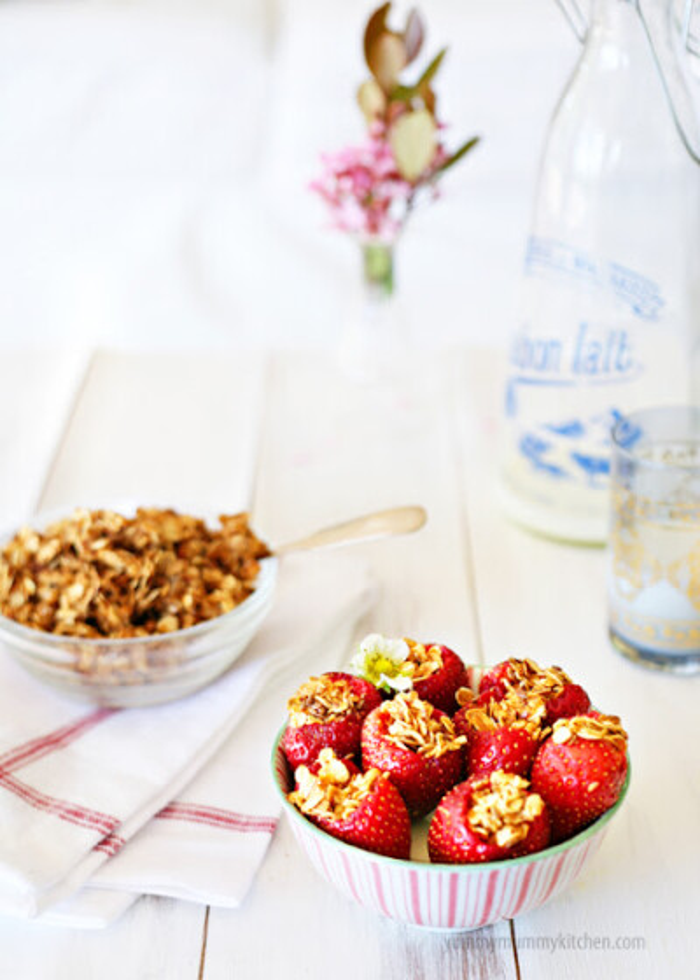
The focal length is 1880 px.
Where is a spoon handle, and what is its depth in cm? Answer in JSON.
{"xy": [361, 529], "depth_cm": 84.6}
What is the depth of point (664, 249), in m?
0.892
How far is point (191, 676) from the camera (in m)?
0.773
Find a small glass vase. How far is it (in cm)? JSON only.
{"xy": [373, 321], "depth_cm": 109.9}
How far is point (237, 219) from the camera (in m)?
1.405
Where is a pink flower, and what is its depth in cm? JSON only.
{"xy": [366, 189], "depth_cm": 102.0}
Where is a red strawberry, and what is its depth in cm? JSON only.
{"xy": [580, 770], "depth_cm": 64.2}
